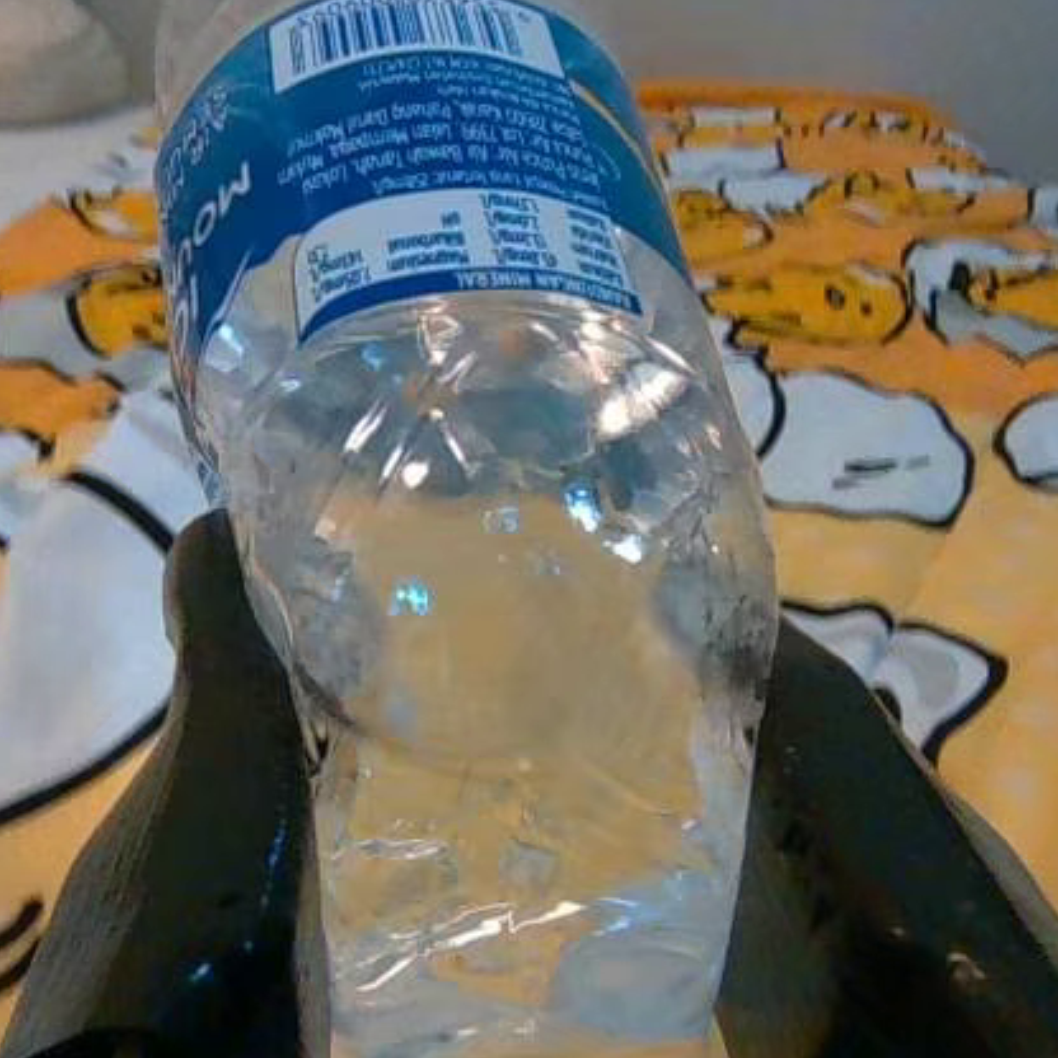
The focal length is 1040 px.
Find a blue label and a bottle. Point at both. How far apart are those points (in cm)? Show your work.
Blue label: at (431, 138), depth ~ 9.4 cm
Bottle: at (476, 456), depth ~ 8.1 cm
Gap across the image ~ 3.0 cm
Depth gap = 9.4 - 8.1 = 1.3 cm
Straight-line distance = sqrt(gap across the image**2 + depth gap**2) = sqrt(3.0**2 + 1.3**2) = 3.3 cm
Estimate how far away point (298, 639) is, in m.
0.08
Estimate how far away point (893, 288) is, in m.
0.59
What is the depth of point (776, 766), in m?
0.07
